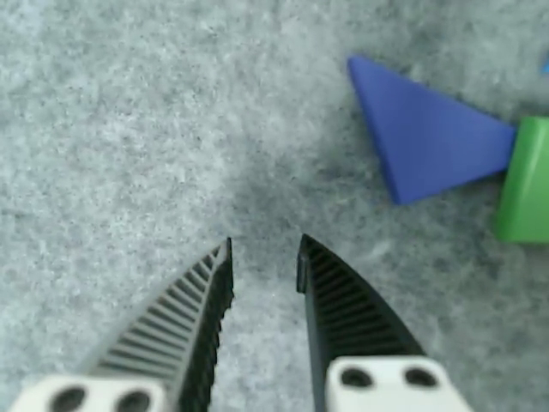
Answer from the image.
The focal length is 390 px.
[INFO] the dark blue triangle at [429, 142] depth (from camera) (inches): 4.2
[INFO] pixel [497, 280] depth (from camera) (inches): 4.7
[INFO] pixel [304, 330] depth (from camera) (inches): 5.1
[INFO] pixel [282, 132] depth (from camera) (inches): 4.8
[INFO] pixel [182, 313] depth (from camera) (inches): 3.6
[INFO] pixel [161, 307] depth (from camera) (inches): 3.7
